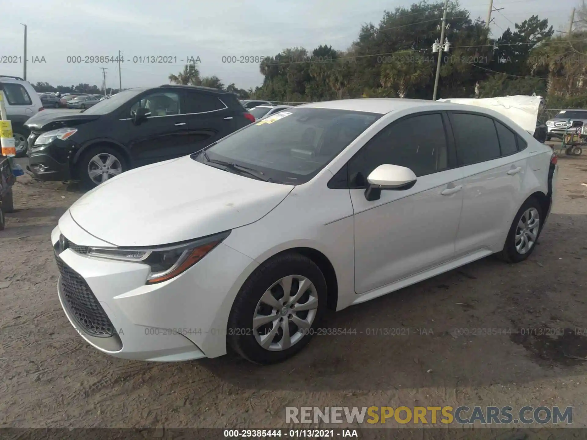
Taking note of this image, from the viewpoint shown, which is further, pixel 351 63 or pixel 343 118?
pixel 351 63

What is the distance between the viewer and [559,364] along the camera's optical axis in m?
2.99

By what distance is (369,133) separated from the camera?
10.5ft

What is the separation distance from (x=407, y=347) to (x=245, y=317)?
1.27m

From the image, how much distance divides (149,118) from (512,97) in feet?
36.6

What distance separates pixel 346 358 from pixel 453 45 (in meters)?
45.0

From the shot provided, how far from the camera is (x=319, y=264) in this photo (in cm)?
295

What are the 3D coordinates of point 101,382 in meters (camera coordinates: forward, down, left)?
(2.69, 0.98, 1.15)

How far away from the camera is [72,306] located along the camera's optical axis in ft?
8.84

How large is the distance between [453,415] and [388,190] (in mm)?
1459

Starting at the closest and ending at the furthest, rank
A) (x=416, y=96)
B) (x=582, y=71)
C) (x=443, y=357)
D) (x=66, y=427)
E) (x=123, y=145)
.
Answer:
(x=66, y=427), (x=443, y=357), (x=123, y=145), (x=582, y=71), (x=416, y=96)

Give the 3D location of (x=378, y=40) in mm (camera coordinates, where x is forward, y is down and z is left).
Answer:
(44781, -17945, -8445)

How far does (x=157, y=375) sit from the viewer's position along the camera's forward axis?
2.78 metres

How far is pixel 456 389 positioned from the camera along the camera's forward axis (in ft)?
8.91

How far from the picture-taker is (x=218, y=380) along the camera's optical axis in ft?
8.99

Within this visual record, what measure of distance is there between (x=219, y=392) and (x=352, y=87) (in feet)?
135

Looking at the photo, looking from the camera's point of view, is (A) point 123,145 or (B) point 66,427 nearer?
(B) point 66,427

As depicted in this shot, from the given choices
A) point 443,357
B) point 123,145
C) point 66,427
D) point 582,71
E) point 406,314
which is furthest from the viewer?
point 582,71

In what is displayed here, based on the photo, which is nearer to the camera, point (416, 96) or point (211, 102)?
point (211, 102)

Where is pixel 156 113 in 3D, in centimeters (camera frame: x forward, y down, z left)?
(744, -177, 228)

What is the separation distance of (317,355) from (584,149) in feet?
62.9

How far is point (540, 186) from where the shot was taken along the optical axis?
4484 mm

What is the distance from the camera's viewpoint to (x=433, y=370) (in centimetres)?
289
